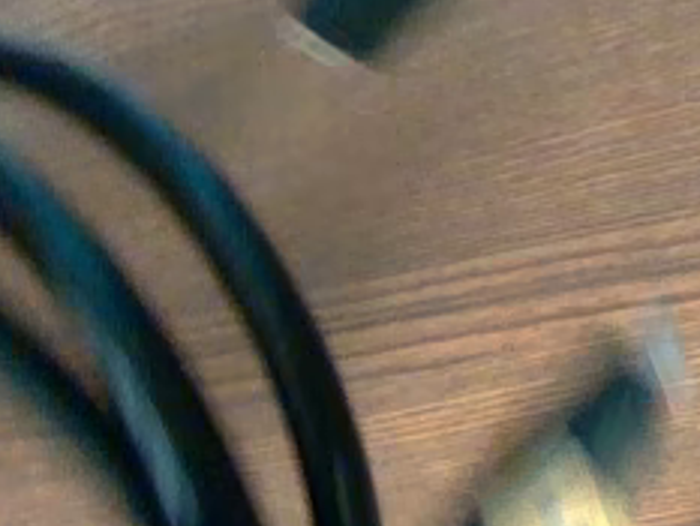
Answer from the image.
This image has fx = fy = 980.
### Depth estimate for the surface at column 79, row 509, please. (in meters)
0.407 m

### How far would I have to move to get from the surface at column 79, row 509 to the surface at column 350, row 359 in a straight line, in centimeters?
12.3 cm

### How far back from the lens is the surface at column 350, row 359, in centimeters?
36.7 cm

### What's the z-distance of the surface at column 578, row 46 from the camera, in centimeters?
35.1 cm

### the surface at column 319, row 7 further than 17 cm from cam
Yes

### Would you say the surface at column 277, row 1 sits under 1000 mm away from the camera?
Yes

